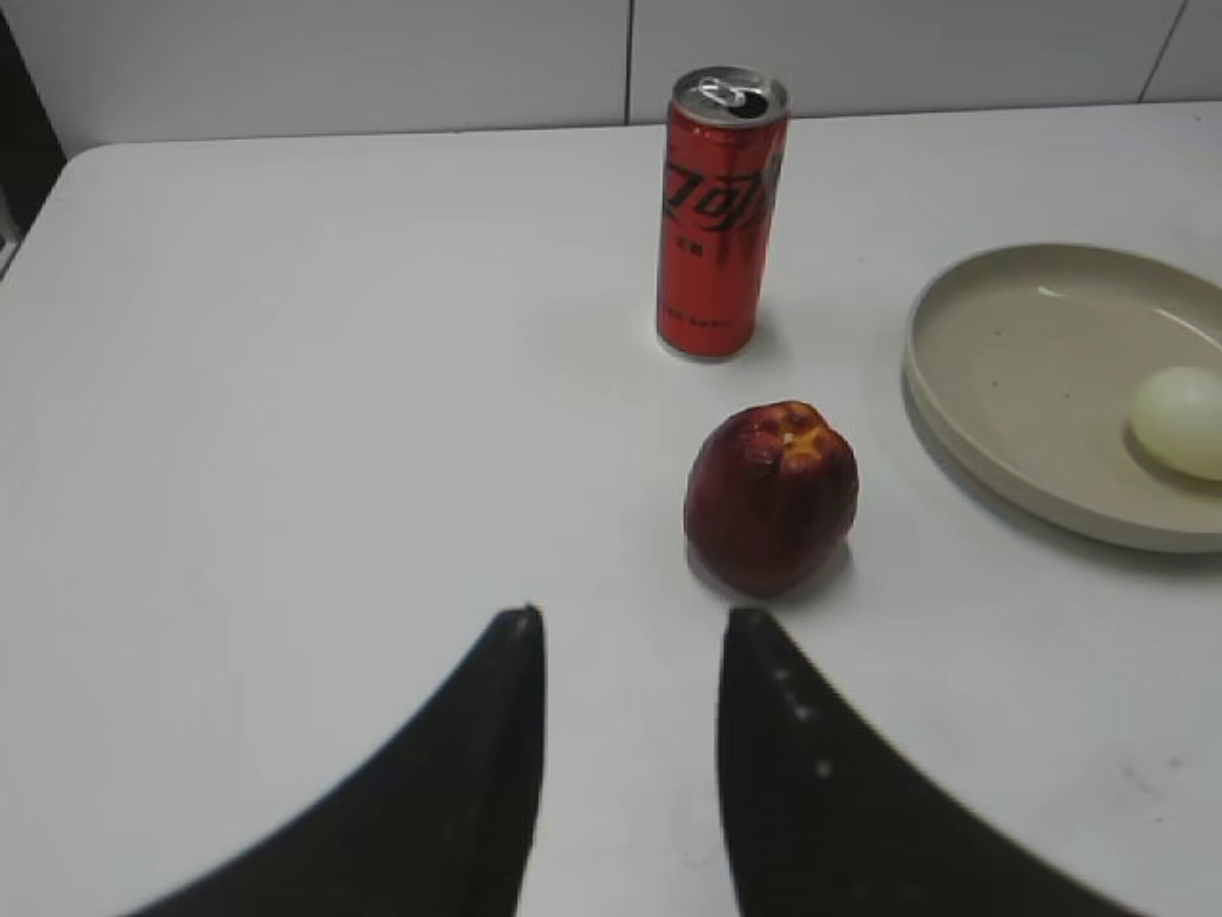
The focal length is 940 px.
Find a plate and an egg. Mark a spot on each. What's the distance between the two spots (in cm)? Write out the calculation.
Plate: pixel (1033, 339), depth ≈ 49.3 cm
Egg: pixel (1177, 402), depth ≈ 41.2 cm
Gap in the image plane ≈ 4.3 cm
Depth gap = 49.3 − 41.2 = 8.1 cm
Straight-line distance = √(gap in the image plane² + depth gap²) = √(4.3² + 8.1²) = 9.2 cm
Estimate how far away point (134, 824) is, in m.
0.336
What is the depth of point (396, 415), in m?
0.468
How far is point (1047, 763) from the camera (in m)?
0.337
